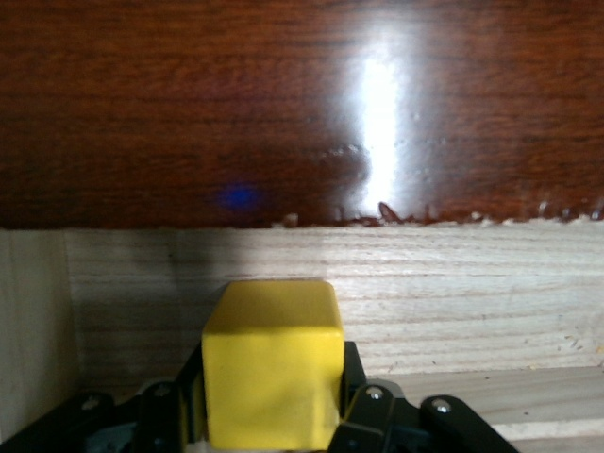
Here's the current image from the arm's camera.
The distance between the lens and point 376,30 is 74 mm.
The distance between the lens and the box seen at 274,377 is 128 mm.
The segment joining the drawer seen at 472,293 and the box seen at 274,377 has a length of 112 mm.
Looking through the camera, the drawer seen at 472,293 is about 184 mm away.
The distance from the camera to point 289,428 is 132 mm.
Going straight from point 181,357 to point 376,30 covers 161 mm.
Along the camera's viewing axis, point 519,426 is 159 mm out.
